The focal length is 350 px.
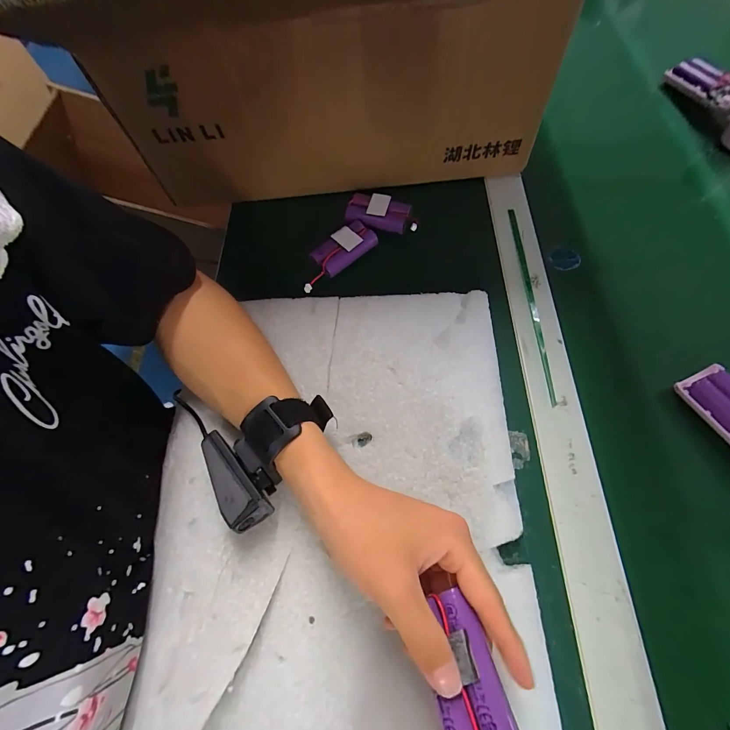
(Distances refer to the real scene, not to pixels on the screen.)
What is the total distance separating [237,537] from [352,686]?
119mm

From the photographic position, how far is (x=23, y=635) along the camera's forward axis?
0.157 metres

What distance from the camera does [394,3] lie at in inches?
10.08

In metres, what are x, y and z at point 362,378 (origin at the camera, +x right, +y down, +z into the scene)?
(-0.002, 0.012, 0.304)

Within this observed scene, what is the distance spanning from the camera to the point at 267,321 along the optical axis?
338 millimetres

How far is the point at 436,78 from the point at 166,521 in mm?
454

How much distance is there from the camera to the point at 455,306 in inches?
12.92

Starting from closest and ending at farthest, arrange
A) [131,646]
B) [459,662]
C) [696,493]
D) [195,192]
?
[459,662], [131,646], [696,493], [195,192]

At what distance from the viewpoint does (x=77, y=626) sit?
0.582 feet

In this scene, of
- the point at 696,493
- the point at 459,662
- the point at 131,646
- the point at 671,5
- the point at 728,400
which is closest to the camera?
the point at 459,662

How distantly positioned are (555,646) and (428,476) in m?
0.131

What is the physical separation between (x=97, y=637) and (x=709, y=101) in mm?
764

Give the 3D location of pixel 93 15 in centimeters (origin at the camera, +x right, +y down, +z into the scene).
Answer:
(-19.2, -24.7, 24.8)

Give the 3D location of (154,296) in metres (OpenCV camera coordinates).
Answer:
(-0.150, -0.049, 0.251)

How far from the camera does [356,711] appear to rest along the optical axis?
0.216 meters

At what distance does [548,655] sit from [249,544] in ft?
0.689

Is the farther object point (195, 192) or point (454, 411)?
point (195, 192)

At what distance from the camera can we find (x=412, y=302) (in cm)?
33.6

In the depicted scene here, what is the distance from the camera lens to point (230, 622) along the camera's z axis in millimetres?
225

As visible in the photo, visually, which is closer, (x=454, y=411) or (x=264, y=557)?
(x=264, y=557)

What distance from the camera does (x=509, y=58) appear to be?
0.323 metres

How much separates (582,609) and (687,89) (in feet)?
1.950

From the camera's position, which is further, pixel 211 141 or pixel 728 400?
pixel 211 141
